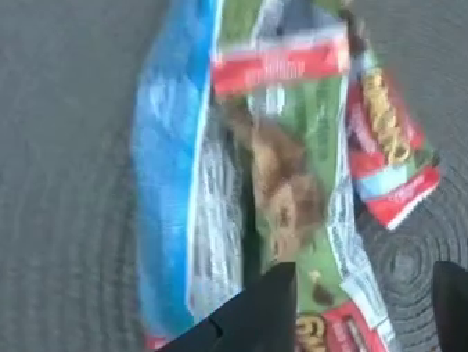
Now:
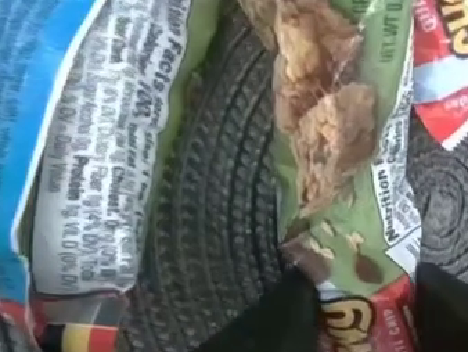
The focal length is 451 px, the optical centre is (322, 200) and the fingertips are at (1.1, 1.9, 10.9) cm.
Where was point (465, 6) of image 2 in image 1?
[394, 134]
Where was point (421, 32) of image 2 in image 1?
[365, 155]
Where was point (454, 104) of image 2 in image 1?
[395, 195]
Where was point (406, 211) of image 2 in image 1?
[357, 255]
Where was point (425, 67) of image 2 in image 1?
[371, 177]
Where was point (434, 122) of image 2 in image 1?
[382, 210]
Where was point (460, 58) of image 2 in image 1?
[395, 167]
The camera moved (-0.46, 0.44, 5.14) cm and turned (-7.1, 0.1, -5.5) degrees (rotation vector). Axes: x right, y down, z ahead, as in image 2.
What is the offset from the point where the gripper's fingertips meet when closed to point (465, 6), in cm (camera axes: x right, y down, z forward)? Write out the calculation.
Same point in image 1: (394, 134)
Lens distortion: small
Without the rotation = (394, 134) rotated by (7.1, -0.1, 5.5) degrees = (404, 83)
Shift in y = 83 - 6 = 77 px
Pixels from centre = 83 - 200 = -117 px
Depth = (focal length * move down - pixels from centre * move ahead) / shift = (451 * 0.44 - (-117) * 5.14) / 77 = (198.44 - (-601.38)) / 77 = 799.82 / 77 = 10.4 cm
Right of the camera = (x - centre x) * depth / focal length = (465 - 322) * 10.4 / 451 = 3.3 cm
Down from the camera = (y - centre y) * depth / focal length = (6 - 200) * 10.4 / 451 = -4.5 cm
Offset = (right, down, depth) - fingertips = (3.3, -4.5, 10.4) - (1.1, 1.9, 10.9) = (2.2, -6.4, -0.5) cm
Would closing now pinch that exact spot? no
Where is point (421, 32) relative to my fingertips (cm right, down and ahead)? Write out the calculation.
Same point in image 1: (365, 155)
Lens distortion: small
Without the rotation = (365, 155) rotated by (7.1, -0.1, 5.5) degrees = (372, 102)
Shift in y = 102 - 32 = 70 px
Pixels from centre = 102 - 200 = -98 px
Depth = (focal length * move down - pixels from centre * move ahead) / shift = (451 * 0.44 - (-98) * 5.14) / 70 = (198.44 - (-503.72)) / 70 = 702.16 / 70 = 10.0 cm
Right of the camera = (x - centre x) * depth / focal length = (421 - 322) * 10.0 / 451 = 2.2 cm
Down from the camera = (y - centre y) * depth / focal length = (32 - 200) * 10.0 / 451 = -3.7 cm
Offset = (right, down, depth) - fingertips = (2.2, -3.7, 10.0) - (1.1, 1.9, 10.9) = (1.1, -5.6, -0.9) cm
Would closing now pinch that exact spot? no
